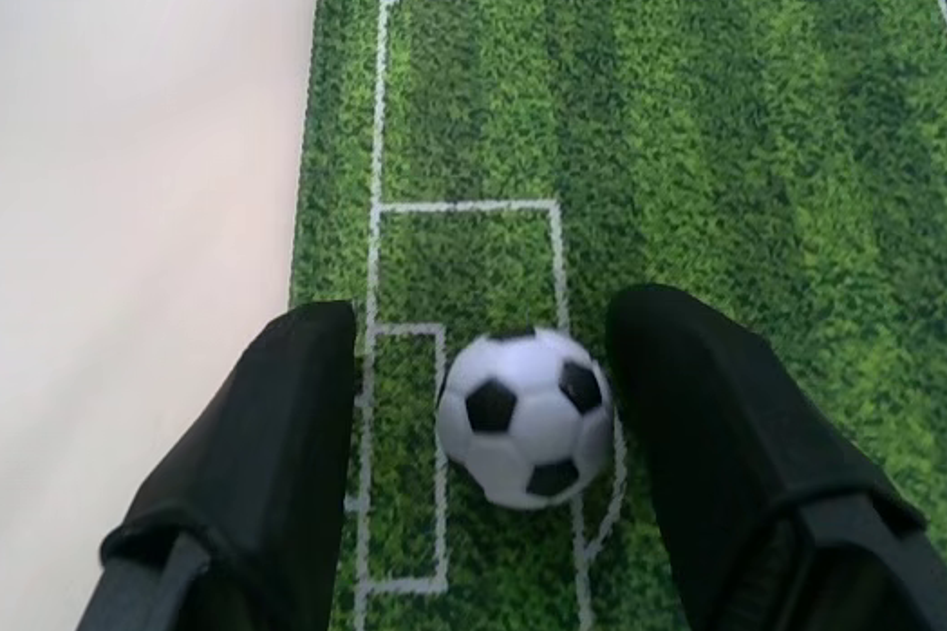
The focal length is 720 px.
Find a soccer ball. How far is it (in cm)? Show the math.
Position in the image: (526, 407)
Endpoints: (437, 434), (609, 406)
Size in pixels = sqrt((609 - 437)^2 + (434 - 406)^2) = 174 px
True size ≈ 2.2 cm
Depth = focal length * true size / size in pixels = 720 * 2.2 / 174 = 9.1 cm
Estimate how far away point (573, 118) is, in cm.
12.2
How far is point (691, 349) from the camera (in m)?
0.075
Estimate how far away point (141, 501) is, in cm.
6.1
